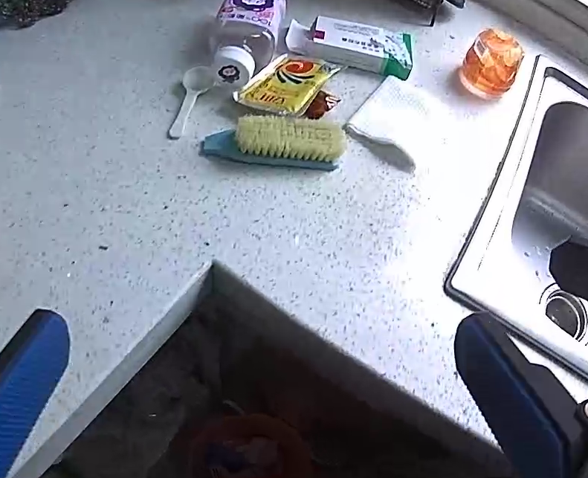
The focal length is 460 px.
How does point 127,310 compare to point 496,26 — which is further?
point 496,26

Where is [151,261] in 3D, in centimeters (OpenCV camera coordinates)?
(-10.3, 1.8, 31.9)

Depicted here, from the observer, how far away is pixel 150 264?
0.317 meters

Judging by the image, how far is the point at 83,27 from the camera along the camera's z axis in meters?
0.441

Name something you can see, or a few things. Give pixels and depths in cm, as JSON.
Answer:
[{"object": "brush", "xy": [278, 142], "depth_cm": 35.6}]

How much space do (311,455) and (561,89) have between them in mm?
730

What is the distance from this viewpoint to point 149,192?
0.347 metres

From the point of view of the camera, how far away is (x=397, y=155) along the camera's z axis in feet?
1.312

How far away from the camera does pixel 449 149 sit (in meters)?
0.413

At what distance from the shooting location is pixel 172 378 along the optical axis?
0.803 meters

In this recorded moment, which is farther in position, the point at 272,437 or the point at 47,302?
the point at 272,437

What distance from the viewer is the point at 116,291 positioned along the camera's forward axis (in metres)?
0.303

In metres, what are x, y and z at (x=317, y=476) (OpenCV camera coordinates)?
(0.061, 0.544, 0.936)

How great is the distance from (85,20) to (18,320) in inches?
14.25

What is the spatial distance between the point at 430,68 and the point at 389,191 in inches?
7.58

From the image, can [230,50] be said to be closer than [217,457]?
Yes

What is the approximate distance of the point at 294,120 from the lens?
0.369 meters

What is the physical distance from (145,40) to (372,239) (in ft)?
1.046
